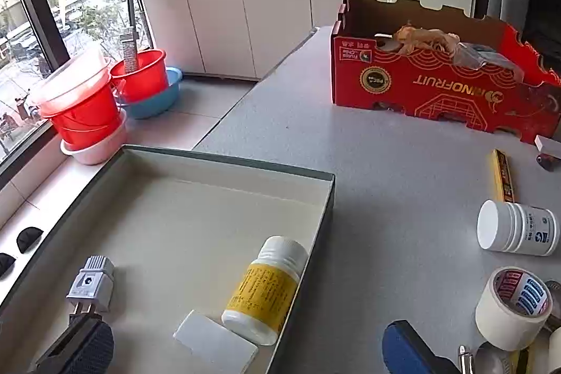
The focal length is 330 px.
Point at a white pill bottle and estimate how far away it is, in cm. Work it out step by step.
Pixel: (259, 304)
Edges: (244, 276), (292, 300)
Size in pixels = √((292 − 244)² + (300 − 276)²) = 54 px
Actual size ≈ 3.1 cm
Depth = focal length × actual size ÷ size in pixels = 330 × 3.1 ÷ 54 = 18.9 cm
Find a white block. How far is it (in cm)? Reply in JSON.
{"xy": [209, 340], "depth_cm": 18.9}
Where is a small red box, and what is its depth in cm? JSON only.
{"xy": [419, 84], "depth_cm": 28.9}
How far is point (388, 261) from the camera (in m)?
0.221
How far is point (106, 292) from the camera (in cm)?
22.0
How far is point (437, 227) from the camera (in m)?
0.231
